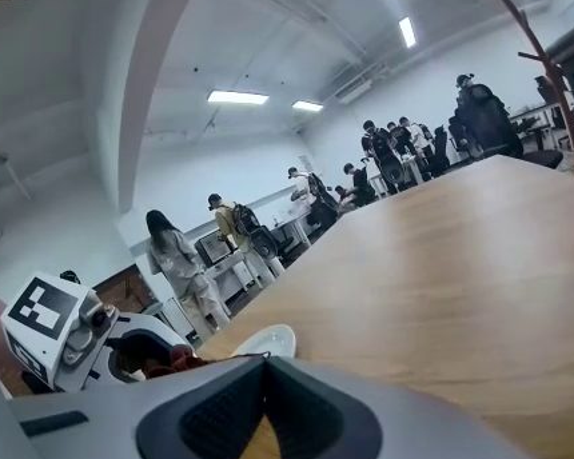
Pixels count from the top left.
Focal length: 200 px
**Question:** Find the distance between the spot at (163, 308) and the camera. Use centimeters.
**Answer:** Around 194.1 centimeters

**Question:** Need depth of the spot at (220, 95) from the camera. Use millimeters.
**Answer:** Around 2201 millimeters

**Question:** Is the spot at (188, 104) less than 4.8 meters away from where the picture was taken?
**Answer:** Yes

